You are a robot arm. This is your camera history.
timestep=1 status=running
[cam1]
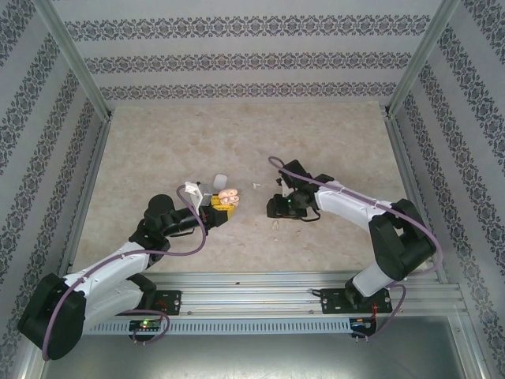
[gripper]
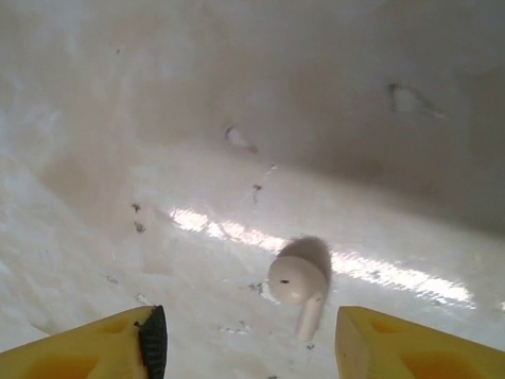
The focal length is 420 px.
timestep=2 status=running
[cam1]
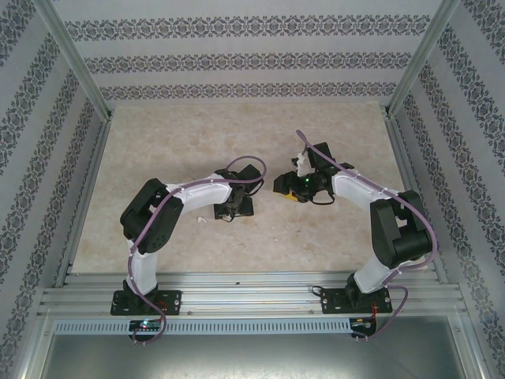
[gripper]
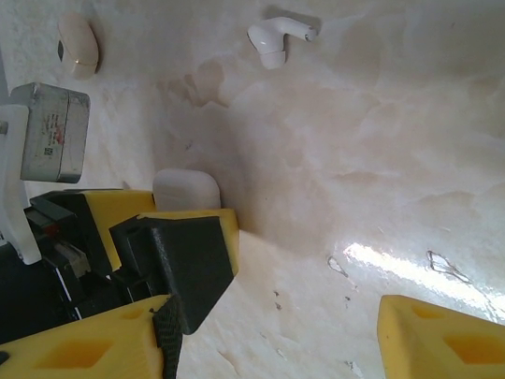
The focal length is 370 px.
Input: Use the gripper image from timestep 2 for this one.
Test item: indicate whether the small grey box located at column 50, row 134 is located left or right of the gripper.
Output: Left.
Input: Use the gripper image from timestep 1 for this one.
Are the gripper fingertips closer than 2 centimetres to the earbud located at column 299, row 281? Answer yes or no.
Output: No.
